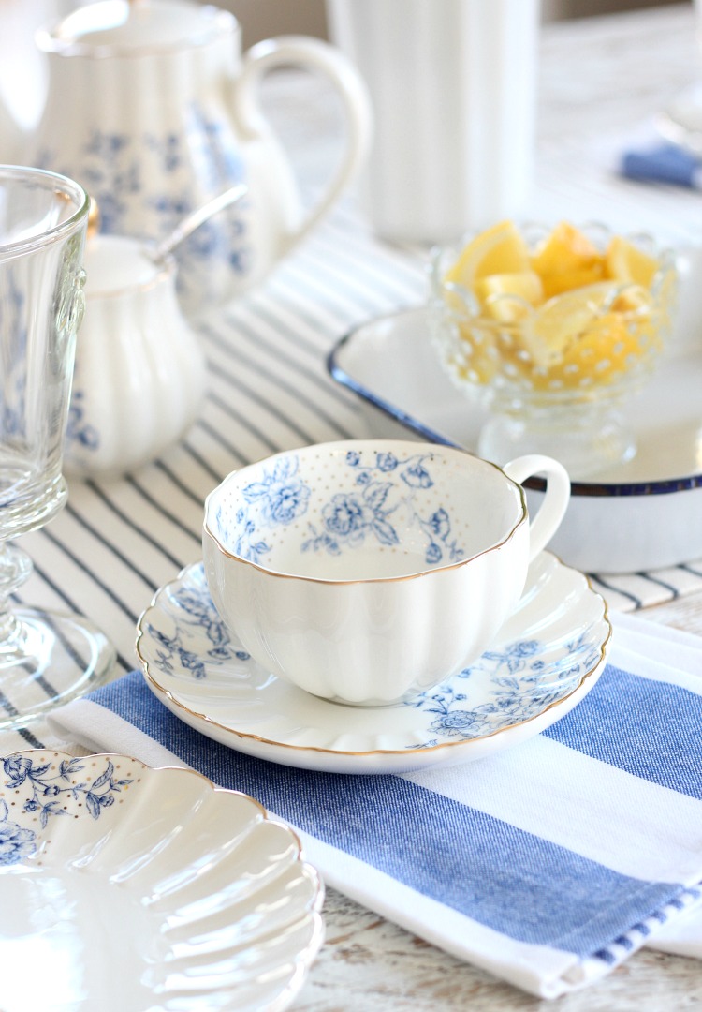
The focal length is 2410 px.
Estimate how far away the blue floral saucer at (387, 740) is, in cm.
92.4
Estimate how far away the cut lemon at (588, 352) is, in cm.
106.3
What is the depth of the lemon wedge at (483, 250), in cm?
109.1
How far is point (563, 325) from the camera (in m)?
1.05
